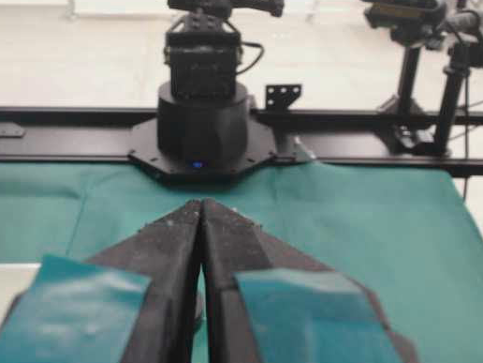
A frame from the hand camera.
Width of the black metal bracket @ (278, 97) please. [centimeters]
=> around 5.4 cm
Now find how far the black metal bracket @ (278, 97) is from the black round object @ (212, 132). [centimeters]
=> around 22.7 cm
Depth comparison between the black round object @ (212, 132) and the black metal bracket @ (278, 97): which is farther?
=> the black metal bracket
